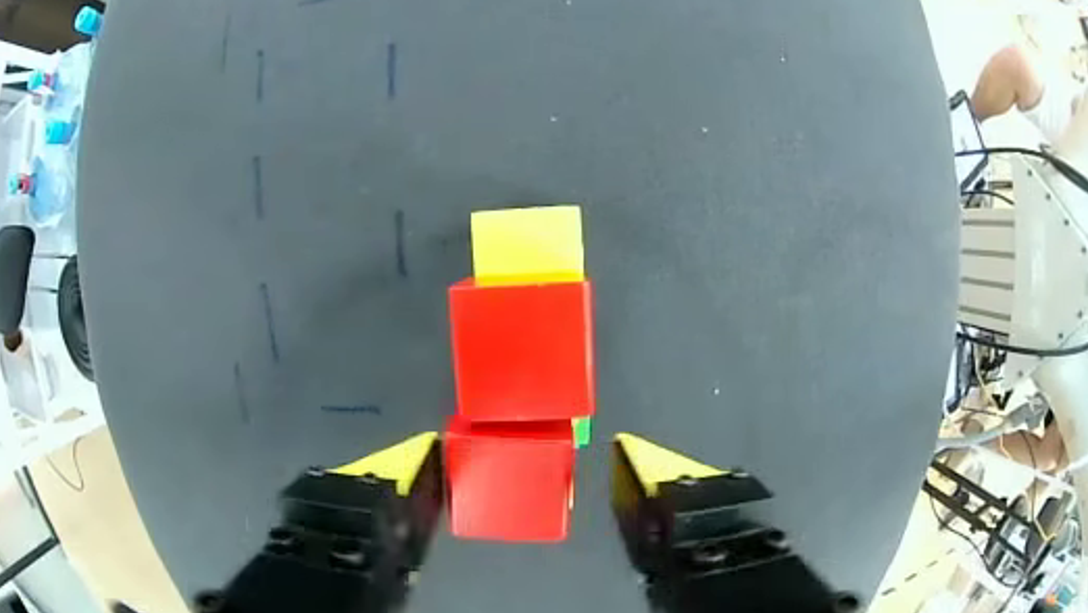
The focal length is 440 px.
How wide is the red cube @ (x=520, y=336), for grasping purposes?
2.9 cm or so.
From this vantage point, how far off is the yellow cube @ (x=520, y=244)?
The camera is 11.9 cm from the yellow cube @ (x=520, y=244).
Checking: how far is the yellow cube @ (x=520, y=244) from the red cube @ (x=520, y=336)?
Around 3.5 cm, point to point.
